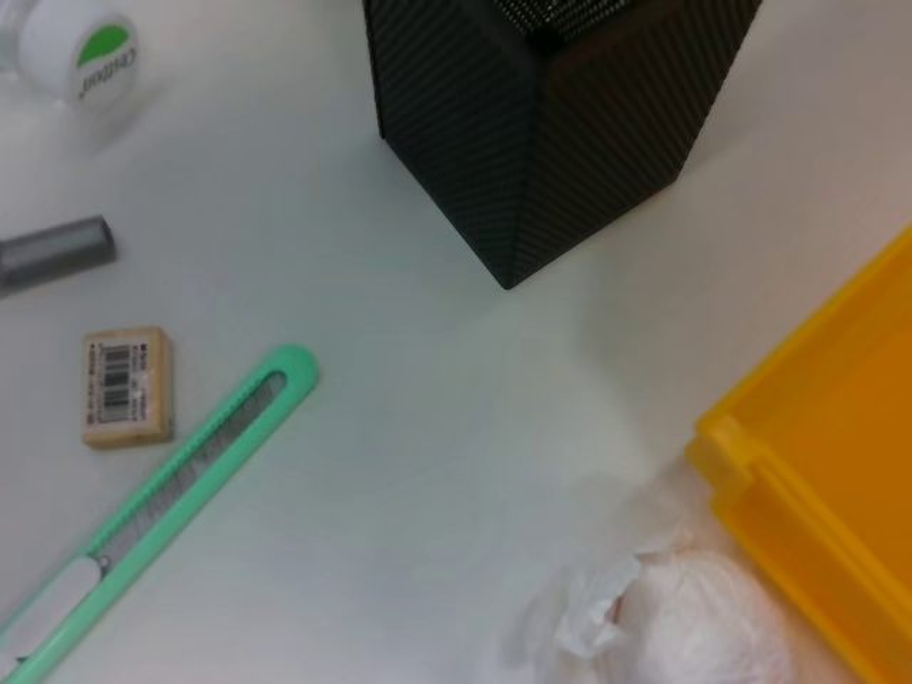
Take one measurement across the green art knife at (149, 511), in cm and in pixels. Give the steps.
Physical size ≈ 1.5 cm
Edge pixels: (133, 496), (174, 536)
Size in pixels = √((174 − 133)² + (536 − 496)²) = 57 px
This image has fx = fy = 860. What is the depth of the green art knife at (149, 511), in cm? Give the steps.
Distance from the camera = focal length × physical size ÷ size in pixels = 860 × 1.5 ÷ 57 = 22.6 cm
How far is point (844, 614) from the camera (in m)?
0.198
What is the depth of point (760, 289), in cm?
26.7
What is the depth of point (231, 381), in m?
0.252
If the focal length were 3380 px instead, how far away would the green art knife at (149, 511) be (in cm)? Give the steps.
Distance from the camera = focal length × physical size ÷ size in pixels = 3380 × 1.5 ÷ 57 = 88.9 cm
